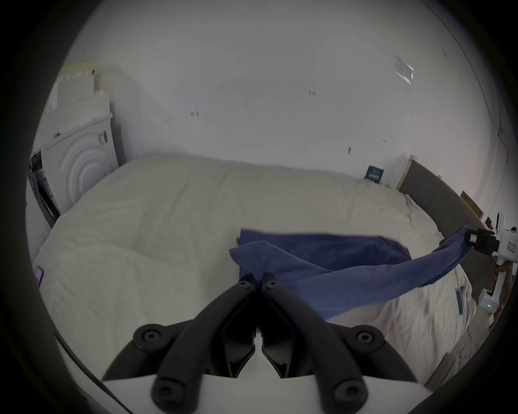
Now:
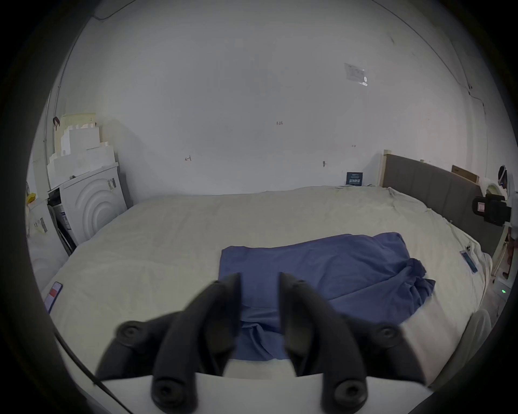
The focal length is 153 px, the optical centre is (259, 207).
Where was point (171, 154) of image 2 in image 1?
[177, 107]
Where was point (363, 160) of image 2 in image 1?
[388, 158]
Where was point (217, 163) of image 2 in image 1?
[229, 124]
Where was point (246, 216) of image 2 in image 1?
[259, 197]
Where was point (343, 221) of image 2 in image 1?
[365, 226]
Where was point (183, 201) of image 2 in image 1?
[183, 163]
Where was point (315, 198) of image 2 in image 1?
[335, 187]
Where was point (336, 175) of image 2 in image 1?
[358, 166]
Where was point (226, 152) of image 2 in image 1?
[243, 113]
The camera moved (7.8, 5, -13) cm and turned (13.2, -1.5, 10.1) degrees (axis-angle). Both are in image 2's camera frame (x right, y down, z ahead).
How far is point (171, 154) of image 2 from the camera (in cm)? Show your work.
In image 1: (177, 107)
Lens distortion: too large to triangulate
Depth by eye ≈ 94.3 cm
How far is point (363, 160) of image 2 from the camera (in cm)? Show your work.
In image 1: (388, 158)
Lens distortion: too large to triangulate
Depth by eye ≈ 105.6 cm
